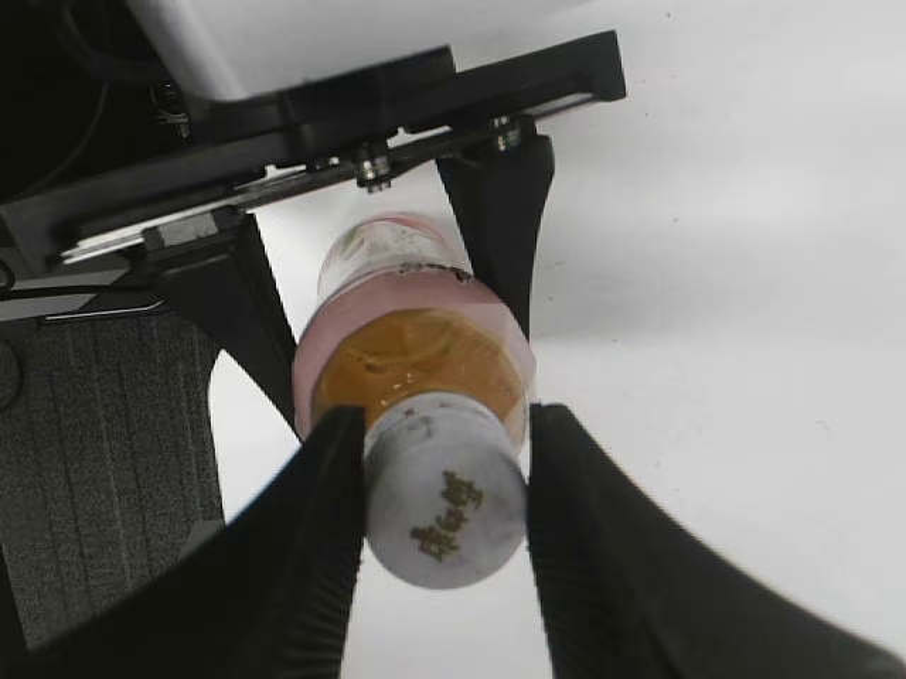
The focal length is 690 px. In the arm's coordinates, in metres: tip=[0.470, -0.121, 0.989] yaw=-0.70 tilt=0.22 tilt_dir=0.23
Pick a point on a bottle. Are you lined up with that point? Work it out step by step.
Bottle: at (411, 340)
Spot straight below the gripper: (449, 458)
Offset right in the picture ≈ -0.003 m
Offset up in the picture ≈ 0.011 m
Picture right, in the arm's axes = (cos(yaw), sin(yaw)) = (cos(-0.70), sin(-0.70)) = (0.765, -0.644)
Picture up, in the arm's axes = (-sin(yaw), cos(yaw)) = (0.644, 0.765)
Move = offset right · picture right + offset up · picture up = -0.003 · (0.765, -0.644) + 0.011 · (0.644, 0.765) = (0.005, 0.010) m
New position = tip + move = (0.470, -0.121) + (0.005, 0.010) = (0.475, -0.111) m
Distance to move = √(0.005² + 0.010²) = 0.011 m
Lined up (within 0.02 m)? 0.011 < 0.02, so yes
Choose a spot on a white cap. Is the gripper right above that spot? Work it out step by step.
White cap: at (443, 509)
Spot straight below the gripper: (449, 458)
Offset right in the picture ≈ -0.002 m
Offset up in the picture ≈ -0.006 m
Picture right, in the arm's axes = (cos(yaw), sin(yaw)) = (cos(-0.70), sin(-0.70)) = (0.765, -0.644)
Picture up, in the arm's axes = (-sin(yaw), cos(yaw)) = (0.644, 0.765)
Move = offset right · picture right + offset up · picture up = -0.002 · (0.765, -0.644) + (-0.006) · (0.644, 0.765) = (-0.005, -0.003) m
New position = tip + move = (0.470, -0.121) + (-0.005, -0.003) = (0.465, -0.124) m
Distance to move = √((-0.005)² + (-0.003)²) = 0.006 m
Lined up (within 0.02 m)? 0.006 < 0.02, so yes
